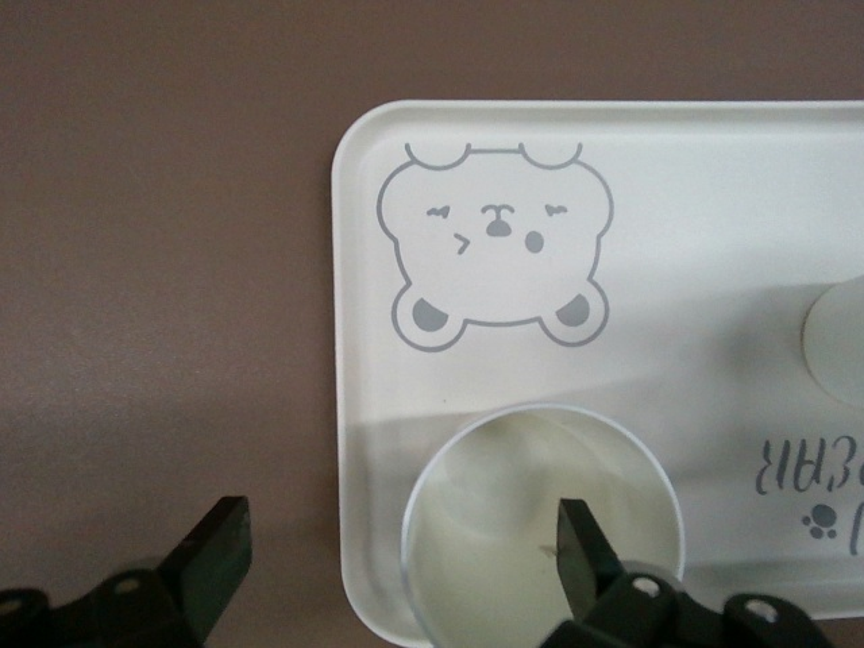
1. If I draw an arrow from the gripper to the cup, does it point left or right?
Right
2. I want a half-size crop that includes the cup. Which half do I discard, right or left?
Left
